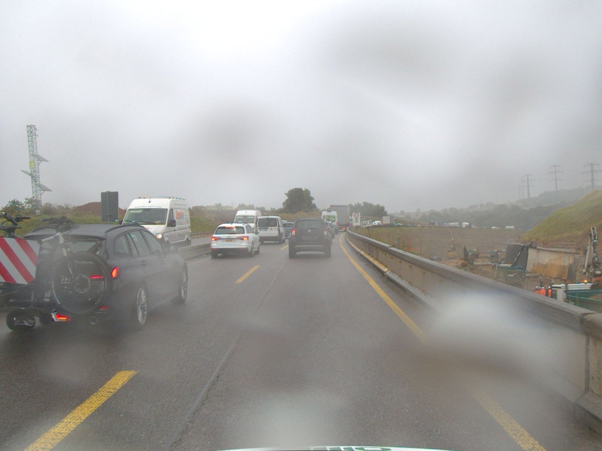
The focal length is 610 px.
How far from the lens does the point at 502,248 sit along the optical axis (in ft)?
23.1

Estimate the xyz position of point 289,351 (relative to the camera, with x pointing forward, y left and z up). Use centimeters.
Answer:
(736, 14, -146)

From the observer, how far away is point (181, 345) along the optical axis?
7558mm

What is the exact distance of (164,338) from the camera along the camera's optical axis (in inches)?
300

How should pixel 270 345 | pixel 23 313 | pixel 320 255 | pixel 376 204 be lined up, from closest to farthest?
1. pixel 23 313
2. pixel 270 345
3. pixel 320 255
4. pixel 376 204

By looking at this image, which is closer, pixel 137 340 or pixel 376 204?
pixel 137 340

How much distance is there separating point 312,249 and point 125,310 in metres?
17.9

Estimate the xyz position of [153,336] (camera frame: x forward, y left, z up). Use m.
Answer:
(7.49, 1.81, -1.30)

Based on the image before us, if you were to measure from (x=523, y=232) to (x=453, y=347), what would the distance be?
165cm

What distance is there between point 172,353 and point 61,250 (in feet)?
5.56

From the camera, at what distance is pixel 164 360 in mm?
6957

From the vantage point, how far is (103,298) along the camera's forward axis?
23.7ft

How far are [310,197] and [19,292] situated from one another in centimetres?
2488

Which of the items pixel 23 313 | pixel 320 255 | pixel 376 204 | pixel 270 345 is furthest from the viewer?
pixel 376 204

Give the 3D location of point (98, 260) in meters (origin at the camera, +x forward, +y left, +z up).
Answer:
(7.11, 2.35, -0.39)

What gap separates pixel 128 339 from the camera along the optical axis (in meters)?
7.44

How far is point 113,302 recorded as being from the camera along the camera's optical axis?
23.9ft

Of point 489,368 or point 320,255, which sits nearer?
point 489,368

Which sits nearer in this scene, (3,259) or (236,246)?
(3,259)

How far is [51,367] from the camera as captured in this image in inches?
266

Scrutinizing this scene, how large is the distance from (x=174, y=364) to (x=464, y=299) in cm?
411

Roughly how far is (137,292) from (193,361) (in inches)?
39.8

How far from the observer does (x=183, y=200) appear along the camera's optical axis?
92.9ft
